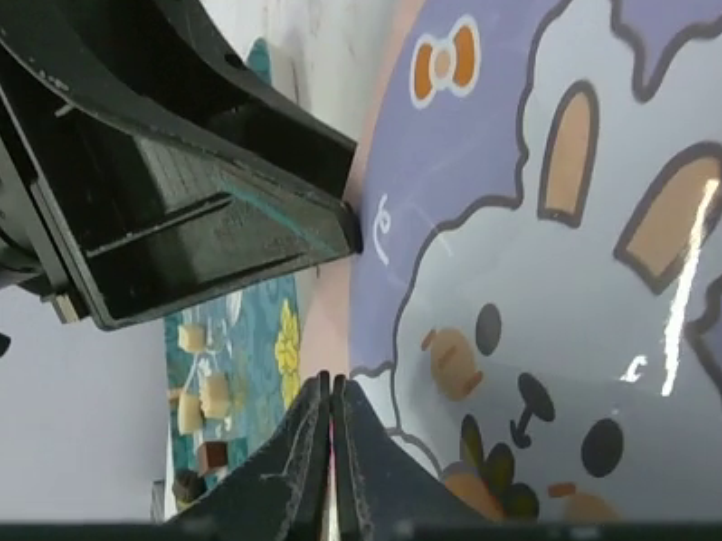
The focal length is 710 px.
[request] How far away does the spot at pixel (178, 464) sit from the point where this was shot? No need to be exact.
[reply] That's 26 in.
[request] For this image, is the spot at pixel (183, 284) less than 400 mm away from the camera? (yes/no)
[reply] yes
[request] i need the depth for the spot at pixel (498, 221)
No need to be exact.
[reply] Roughly 5 in.
